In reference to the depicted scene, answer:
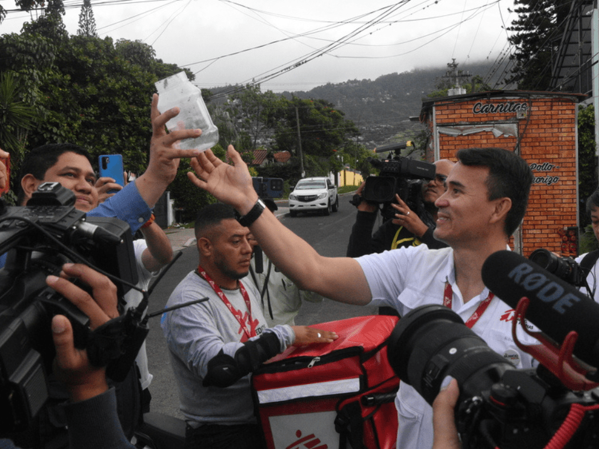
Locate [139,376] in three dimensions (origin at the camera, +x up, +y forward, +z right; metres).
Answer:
(-0.67, 2.31, -0.70)

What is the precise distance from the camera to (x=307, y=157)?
49.6 meters

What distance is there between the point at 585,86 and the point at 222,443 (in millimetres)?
21878

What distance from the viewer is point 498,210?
7.00 feet

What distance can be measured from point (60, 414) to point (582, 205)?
12.6 m

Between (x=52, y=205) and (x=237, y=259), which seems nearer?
(x=52, y=205)

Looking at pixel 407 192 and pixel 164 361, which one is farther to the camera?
pixel 164 361

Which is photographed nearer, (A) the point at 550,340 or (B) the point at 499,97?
(A) the point at 550,340

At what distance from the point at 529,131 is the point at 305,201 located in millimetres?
15413

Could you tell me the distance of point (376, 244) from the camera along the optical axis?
3.76 m

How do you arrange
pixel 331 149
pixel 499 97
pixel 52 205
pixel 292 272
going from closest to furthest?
pixel 52 205
pixel 292 272
pixel 499 97
pixel 331 149

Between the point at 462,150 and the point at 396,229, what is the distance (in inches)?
61.2

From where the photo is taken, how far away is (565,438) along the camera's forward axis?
92cm

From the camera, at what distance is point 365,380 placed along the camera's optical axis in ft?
7.21

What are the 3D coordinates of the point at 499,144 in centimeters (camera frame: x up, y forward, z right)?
(140, 922, 349)

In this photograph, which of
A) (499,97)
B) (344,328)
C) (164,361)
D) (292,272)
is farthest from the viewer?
(499,97)

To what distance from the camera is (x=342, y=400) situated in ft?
7.11

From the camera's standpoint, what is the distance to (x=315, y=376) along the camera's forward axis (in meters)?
2.18

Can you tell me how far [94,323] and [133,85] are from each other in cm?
1496

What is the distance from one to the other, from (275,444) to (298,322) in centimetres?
508

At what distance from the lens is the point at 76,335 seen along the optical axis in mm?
1206

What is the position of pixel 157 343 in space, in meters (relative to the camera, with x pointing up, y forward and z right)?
(-1.45, 6.44, -1.72)

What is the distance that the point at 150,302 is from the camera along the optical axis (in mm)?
8445
